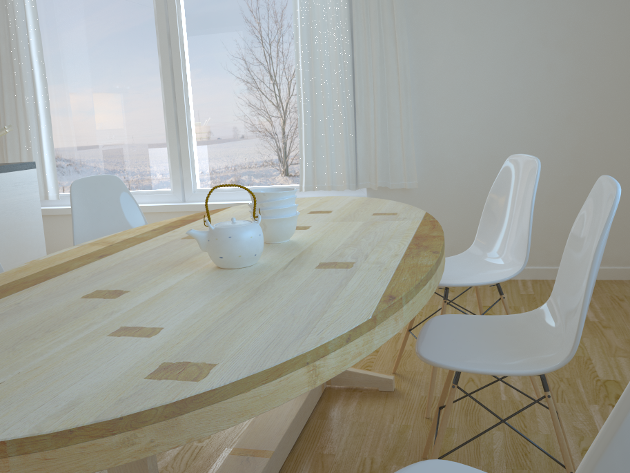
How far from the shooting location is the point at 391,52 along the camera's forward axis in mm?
3736

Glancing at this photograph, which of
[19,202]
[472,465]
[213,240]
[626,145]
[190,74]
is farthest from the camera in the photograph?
[190,74]

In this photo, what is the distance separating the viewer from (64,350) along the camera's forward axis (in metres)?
1.06

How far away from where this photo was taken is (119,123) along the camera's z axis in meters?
4.50

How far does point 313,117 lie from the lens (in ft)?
13.0

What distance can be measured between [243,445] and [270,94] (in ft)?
8.97

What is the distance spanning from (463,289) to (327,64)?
164cm

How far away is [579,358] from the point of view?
8.66 ft

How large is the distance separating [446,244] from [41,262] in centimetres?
272

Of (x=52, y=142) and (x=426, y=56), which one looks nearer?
(x=426, y=56)

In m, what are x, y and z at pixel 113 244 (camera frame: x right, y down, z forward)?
(-0.65, 0.02, 2.00)

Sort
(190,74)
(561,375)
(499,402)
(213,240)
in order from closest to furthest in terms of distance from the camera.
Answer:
(213,240), (499,402), (561,375), (190,74)

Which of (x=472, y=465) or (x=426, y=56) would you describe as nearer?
(x=472, y=465)

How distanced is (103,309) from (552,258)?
10.4 feet

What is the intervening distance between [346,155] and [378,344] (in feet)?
9.21

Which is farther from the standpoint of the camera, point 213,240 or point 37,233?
point 37,233

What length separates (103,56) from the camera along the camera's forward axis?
14.5ft

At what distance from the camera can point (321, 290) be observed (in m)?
1.31

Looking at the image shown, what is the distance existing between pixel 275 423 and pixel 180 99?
285 cm

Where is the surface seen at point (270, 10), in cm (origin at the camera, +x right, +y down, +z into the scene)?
(-30, -152, 404)

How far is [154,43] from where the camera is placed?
14.1 feet

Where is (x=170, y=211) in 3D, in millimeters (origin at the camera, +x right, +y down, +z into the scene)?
(-1029, -179, 4369)

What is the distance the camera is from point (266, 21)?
4.05 m
